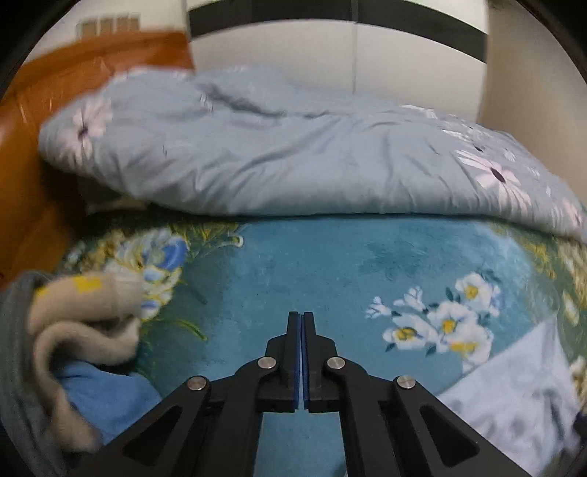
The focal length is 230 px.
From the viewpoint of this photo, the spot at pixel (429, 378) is 19.7 cm away.
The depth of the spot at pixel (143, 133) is 29.0 cm.
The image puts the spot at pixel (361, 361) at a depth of 22.0 cm.
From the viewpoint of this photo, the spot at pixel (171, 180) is 30.2 cm away.
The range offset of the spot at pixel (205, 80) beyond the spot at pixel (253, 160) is 8.7 cm.
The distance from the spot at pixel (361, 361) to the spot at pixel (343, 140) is 40.1 cm.
